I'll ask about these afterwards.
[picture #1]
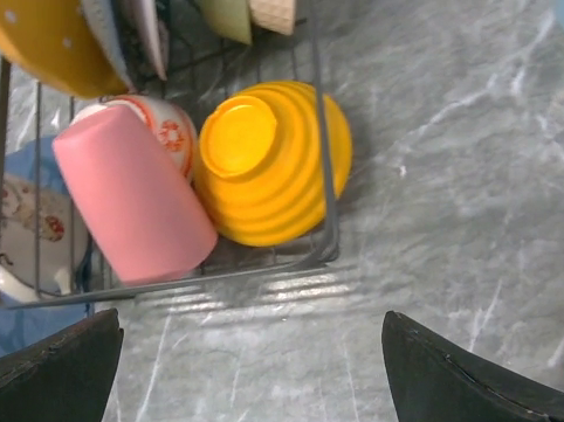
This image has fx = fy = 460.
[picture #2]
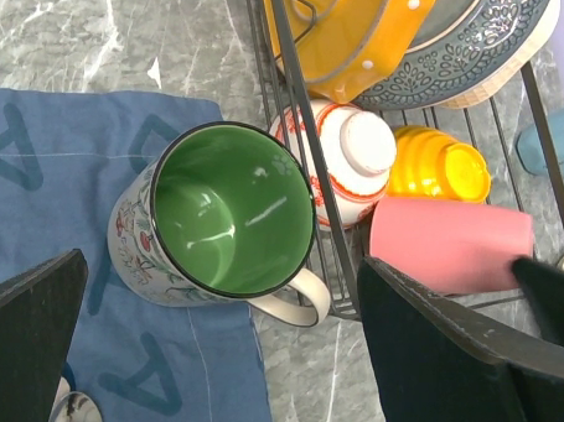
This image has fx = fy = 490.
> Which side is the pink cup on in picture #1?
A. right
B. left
B
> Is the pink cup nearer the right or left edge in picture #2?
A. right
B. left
A
